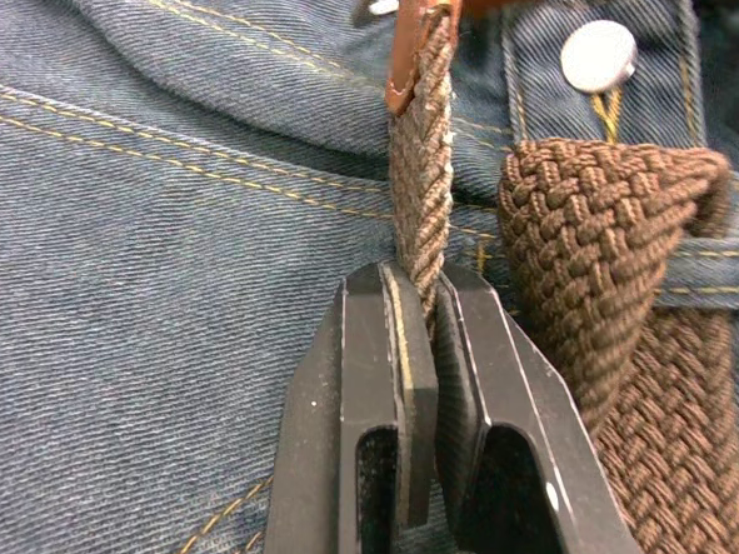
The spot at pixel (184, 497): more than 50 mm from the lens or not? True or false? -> true
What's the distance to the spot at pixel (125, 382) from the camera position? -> 88 mm
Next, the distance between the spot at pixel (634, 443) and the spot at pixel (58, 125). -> 132 mm
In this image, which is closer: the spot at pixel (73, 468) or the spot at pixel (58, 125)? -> the spot at pixel (73, 468)
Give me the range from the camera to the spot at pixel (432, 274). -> 75 mm
